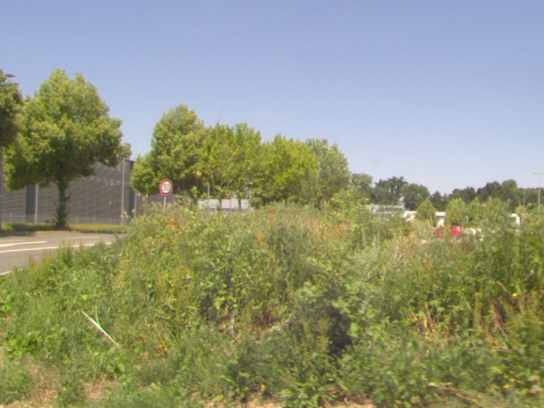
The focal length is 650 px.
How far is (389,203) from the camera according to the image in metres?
65.5

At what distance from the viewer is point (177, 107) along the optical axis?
186ft

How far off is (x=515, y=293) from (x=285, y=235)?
2.97 m

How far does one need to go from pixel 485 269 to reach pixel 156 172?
49.9 meters

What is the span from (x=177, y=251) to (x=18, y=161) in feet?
99.4

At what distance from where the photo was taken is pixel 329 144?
78160 millimetres

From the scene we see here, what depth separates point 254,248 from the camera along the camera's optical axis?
9.21m

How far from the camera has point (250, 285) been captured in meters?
8.89

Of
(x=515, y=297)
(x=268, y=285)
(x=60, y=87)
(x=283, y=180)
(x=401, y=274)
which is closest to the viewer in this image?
(x=515, y=297)

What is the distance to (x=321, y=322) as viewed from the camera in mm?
5596

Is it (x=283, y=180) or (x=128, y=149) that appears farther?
(x=283, y=180)

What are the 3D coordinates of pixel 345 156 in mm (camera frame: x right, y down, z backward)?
(8891, -5481, -77917)

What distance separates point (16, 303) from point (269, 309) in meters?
3.88

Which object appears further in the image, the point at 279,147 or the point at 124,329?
the point at 279,147

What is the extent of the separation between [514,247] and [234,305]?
316 cm

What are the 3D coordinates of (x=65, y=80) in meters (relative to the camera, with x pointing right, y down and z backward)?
(-12.23, -7.08, -40.39)

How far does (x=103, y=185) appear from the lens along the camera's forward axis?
2626 inches

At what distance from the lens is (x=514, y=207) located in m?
6.84

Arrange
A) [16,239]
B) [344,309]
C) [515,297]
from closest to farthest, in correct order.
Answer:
[344,309] < [515,297] < [16,239]

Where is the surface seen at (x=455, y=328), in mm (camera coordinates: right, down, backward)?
(2096, 1368, -7291)

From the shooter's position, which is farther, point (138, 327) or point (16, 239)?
point (16, 239)

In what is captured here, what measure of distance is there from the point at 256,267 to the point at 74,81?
122 feet

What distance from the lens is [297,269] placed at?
861 cm
